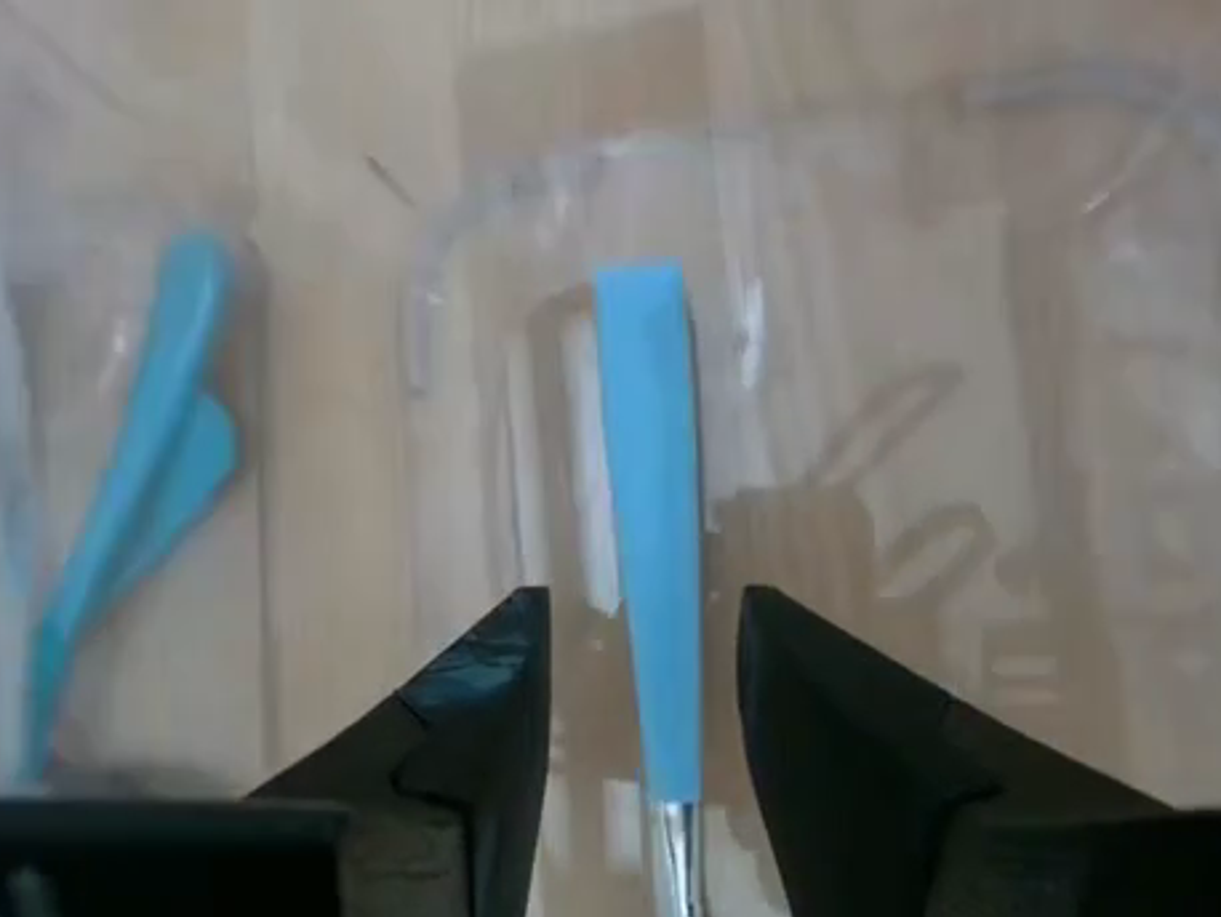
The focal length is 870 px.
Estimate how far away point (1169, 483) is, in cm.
13.4
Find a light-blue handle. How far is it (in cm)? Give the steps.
Location: (641, 291)
Edges: (640, 266), (673, 801)
Apparent size = sqrt((673 - 640)**2 + (801 - 266)**2) = 536 px
Physical size ~ 9.0 cm
Distance = focal length * physical size / apparent size = 870 * 9.0 / 536 = 14.6 cm
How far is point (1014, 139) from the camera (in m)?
0.143
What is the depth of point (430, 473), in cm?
16.3
